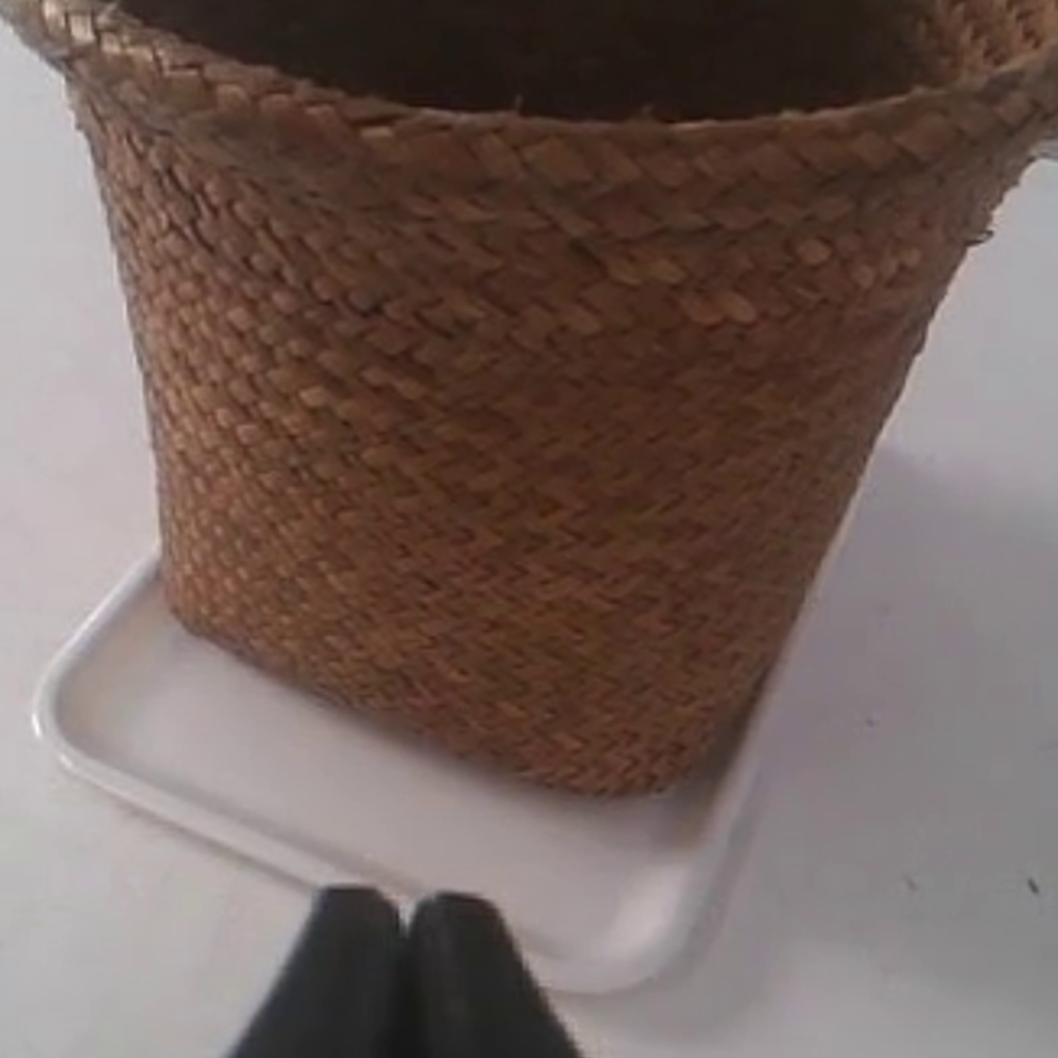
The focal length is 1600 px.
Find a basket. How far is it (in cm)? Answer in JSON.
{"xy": [550, 206], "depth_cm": 25.5}
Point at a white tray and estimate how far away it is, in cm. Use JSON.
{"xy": [274, 774], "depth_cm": 44.6}
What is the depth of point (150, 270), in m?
0.35
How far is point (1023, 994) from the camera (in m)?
0.41
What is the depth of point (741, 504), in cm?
35.0
